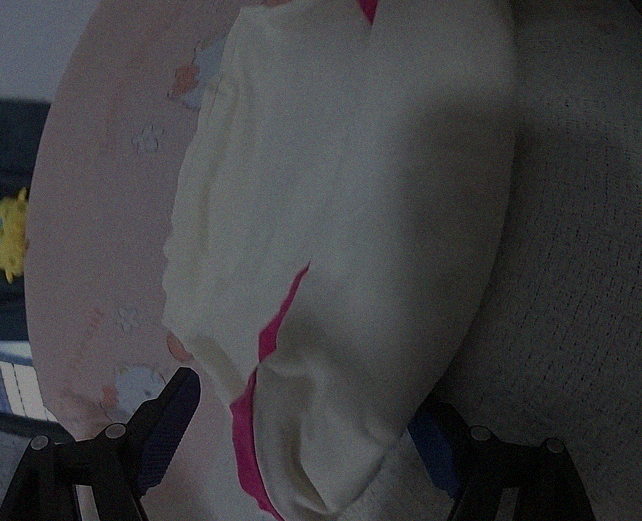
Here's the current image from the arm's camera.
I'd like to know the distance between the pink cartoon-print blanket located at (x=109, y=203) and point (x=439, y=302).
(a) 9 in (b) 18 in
b
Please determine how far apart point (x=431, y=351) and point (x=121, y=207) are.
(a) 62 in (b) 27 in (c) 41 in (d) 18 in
d
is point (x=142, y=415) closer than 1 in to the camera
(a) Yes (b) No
b
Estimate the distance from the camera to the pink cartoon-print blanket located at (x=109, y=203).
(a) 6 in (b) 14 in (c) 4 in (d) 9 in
b
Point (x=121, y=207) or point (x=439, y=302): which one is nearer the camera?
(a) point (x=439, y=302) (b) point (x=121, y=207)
a
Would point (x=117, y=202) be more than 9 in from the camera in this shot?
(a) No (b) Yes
b
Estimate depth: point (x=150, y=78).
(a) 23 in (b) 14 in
b
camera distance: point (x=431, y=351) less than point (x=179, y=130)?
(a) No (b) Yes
b
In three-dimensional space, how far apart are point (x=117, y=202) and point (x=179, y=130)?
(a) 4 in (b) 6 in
b
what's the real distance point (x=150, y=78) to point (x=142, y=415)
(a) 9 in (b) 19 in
b
